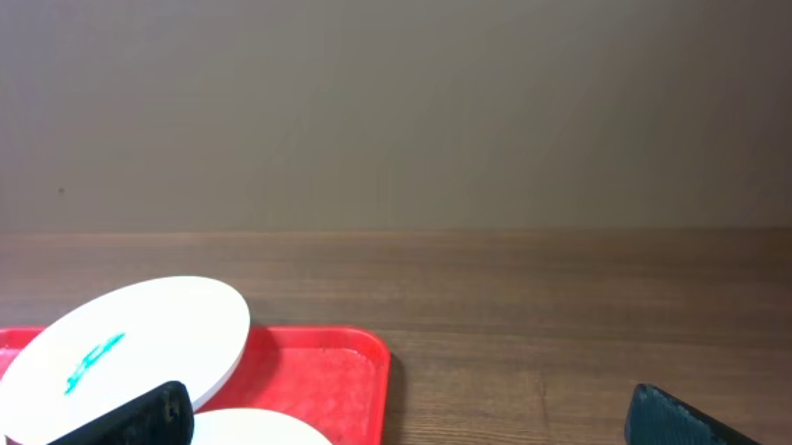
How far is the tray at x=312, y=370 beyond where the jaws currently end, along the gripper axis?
Counting only the direction the gripper points, the tray at x=312, y=370 is ahead of the jaw tips by 221mm.
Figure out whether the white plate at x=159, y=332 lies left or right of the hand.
To center on the white plate at x=159, y=332, the arm must translate left.
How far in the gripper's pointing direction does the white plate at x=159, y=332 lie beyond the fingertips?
The remaining forward travel before the fingers are even with the white plate at x=159, y=332 is 262mm.
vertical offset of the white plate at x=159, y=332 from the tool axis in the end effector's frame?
In the gripper's own frame, the vertical correction needed to align with the white plate at x=159, y=332 is 176mm down.
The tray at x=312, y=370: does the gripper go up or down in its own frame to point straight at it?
In the tool frame, the vertical direction toward the tray at x=312, y=370 is down.
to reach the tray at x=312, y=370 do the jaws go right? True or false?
false
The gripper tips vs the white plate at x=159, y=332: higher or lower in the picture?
In the picture, the gripper tips appear lower than the white plate at x=159, y=332.
